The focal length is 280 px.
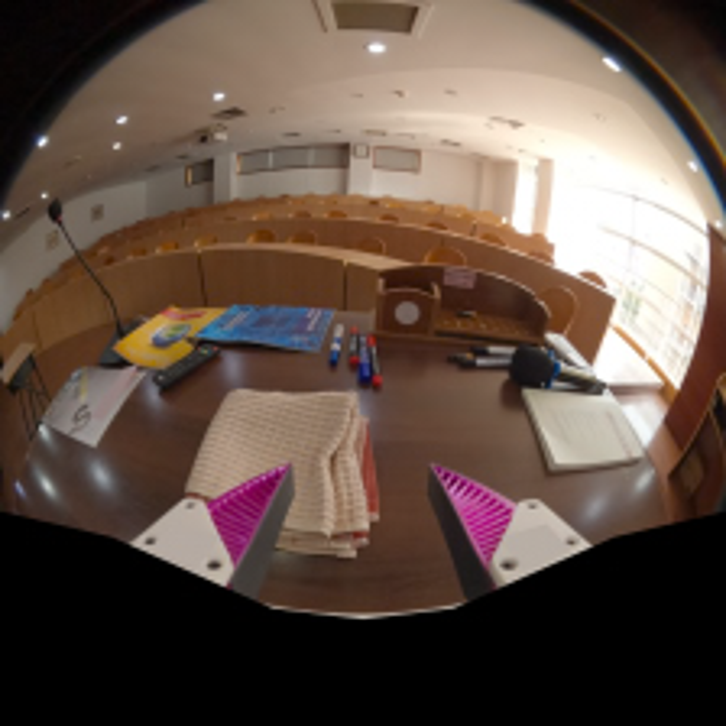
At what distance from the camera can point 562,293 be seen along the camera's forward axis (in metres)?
1.639

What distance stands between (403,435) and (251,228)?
3.775 metres

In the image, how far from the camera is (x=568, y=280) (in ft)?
6.206

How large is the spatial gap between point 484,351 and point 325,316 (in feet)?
1.204

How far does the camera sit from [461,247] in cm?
251.1

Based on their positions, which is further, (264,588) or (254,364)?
(254,364)

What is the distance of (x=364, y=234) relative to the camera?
2.947 meters

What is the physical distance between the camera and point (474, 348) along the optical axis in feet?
1.834

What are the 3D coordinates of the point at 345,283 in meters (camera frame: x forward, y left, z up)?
(1.880, 0.124, 0.533)

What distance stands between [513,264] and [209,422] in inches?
104.05

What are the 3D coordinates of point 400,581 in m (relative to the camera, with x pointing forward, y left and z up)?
(0.204, -0.035, -0.207)

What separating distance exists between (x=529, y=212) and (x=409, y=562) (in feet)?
22.743

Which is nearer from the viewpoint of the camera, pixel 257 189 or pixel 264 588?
pixel 264 588

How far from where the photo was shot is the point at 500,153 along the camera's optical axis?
4.273m

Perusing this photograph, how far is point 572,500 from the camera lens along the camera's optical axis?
0.260 metres

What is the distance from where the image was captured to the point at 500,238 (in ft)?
10.331

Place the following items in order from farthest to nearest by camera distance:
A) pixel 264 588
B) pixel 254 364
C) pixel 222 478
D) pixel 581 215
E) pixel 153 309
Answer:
pixel 581 215 → pixel 153 309 → pixel 254 364 → pixel 222 478 → pixel 264 588

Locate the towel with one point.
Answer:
[286, 461]
